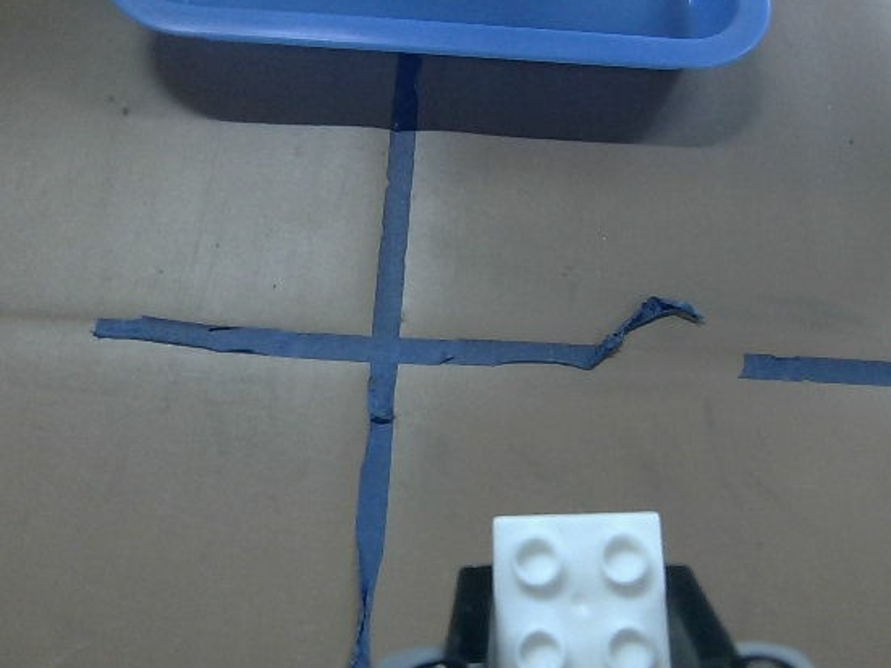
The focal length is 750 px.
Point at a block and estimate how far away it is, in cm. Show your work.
Location: (579, 610)
Edges: (495, 607), (665, 603)
Size in pixels = √((665 - 495)² + (607 - 603)²) = 170 px
Physical size ≈ 3.1 cm
Depth = focal length × physical size / size in pixels = 750 × 3.1 / 170 = 13.7 cm
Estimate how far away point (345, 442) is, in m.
0.26
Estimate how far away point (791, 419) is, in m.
0.28
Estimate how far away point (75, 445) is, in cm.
25.3
